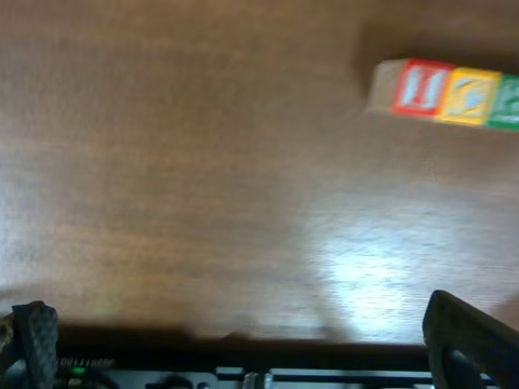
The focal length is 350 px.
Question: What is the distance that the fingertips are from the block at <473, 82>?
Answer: 20.6 cm.

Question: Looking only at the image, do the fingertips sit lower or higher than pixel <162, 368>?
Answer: Higher.

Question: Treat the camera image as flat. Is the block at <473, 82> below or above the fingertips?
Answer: Above.

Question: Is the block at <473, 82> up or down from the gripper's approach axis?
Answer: Up.

